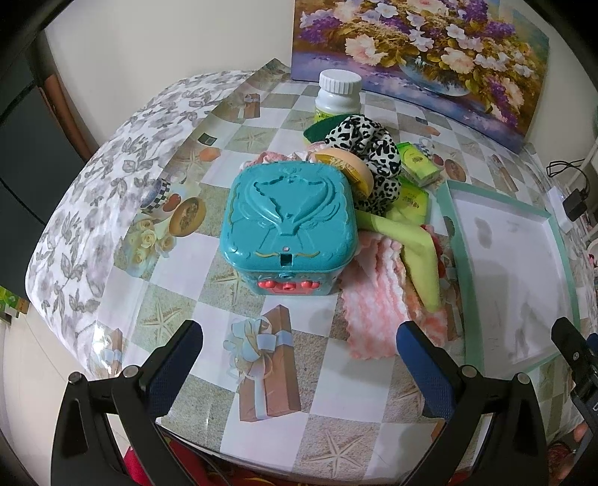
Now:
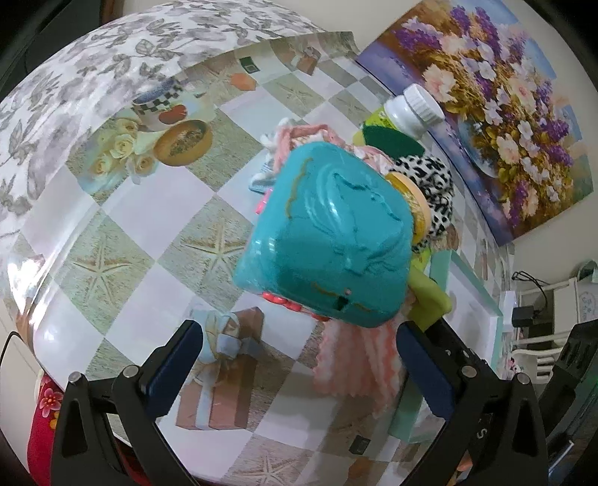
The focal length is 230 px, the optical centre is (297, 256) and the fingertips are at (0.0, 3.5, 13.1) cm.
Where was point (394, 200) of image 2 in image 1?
[314, 171]
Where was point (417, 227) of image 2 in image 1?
[354, 177]
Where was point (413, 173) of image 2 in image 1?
[340, 140]
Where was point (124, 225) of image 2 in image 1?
[168, 287]
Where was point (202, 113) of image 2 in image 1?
[191, 192]
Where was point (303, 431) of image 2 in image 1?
[359, 402]
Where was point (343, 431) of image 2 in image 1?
[406, 396]
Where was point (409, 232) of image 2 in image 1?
[339, 186]
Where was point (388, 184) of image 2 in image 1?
[309, 163]
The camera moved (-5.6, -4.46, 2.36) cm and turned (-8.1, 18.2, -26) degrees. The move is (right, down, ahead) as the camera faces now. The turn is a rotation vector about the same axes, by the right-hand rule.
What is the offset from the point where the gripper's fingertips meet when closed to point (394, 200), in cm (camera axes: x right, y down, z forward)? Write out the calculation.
In image 1: (314, 171)
Lens distortion: small
Corrected for the turn = (314, 171) rotated by (8.1, -18.2, 26) degrees = (287, 133)
Disparity in x = 287 - 394 = -107 px
Pixels from centre = 287 - 297 = -10 px
Depth = (focal length * move right - pixels from centre * move ahead) / disparity = (230 * (-5.6) - (-10) * 2.36) / (-107) = (-1288 - (-23.6)) / (-107) = -1264.4 / (-107) = 11.8 cm
Right of the camera ≈ 5.5 cm
Down from the camera ≈ -3.2 cm
Offset = (right, down, depth) - fingertips = (5.5, -3.2, 11.8) - (0.0, 3.5, 13.1) = (5.5, -6.7, -1.3) cm
Between the fingers? no
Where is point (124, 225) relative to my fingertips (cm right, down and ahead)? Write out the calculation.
In image 1: (168, 287)
Lens distortion: too large to triangulate
Depth ≈ 12.3 cm
Right of the camera ≈ -11.9 cm
Down from the camera ≈ -2.1 cm
Offset = (right, down, depth) - fingertips = (-11.9, -2.1, 12.3) - (0.0, 3.5, 13.1) = (-11.9, -5.6, -0.8) cm
Between the fingers? no
